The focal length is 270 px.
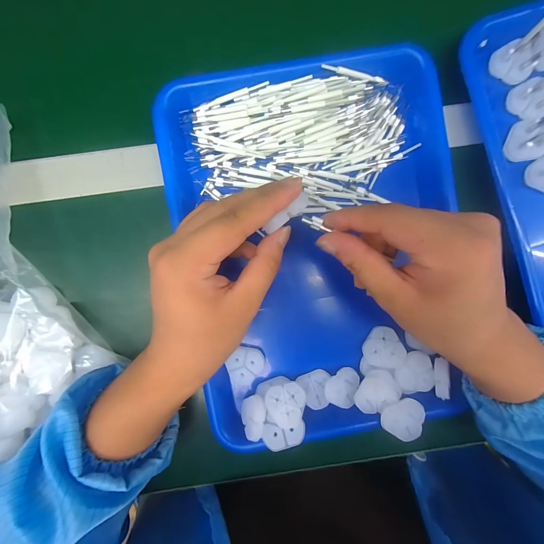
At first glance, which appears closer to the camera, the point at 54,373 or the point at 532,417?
the point at 532,417

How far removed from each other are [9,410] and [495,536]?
1.371 ft

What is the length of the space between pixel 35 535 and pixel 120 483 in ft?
0.174

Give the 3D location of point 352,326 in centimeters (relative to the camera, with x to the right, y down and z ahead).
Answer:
(10.5, 7.1, 35.6)

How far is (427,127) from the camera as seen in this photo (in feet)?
0.811

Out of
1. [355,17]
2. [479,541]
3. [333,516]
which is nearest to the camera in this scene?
[479,541]

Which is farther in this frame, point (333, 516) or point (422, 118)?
point (333, 516)

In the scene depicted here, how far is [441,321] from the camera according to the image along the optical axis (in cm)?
16.5

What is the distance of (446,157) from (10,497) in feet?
1.345

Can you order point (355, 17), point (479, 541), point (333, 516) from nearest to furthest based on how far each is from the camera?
point (479, 541)
point (333, 516)
point (355, 17)

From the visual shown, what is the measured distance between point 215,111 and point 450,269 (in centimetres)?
22.6

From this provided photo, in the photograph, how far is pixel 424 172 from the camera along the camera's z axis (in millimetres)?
256

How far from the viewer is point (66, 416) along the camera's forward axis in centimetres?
19.0

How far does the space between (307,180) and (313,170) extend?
10 mm

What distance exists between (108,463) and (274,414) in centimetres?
12.7

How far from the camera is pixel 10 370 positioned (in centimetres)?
23.0

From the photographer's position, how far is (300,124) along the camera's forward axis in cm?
24.0

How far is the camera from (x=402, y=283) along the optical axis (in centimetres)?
17.0

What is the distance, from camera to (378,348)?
25.6 cm

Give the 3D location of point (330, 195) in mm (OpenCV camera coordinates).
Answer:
(55, -73, 258)

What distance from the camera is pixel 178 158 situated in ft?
0.812

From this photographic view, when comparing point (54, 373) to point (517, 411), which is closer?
point (517, 411)

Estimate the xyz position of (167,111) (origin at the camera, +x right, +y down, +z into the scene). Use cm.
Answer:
(-8.9, -13.7, 23.3)
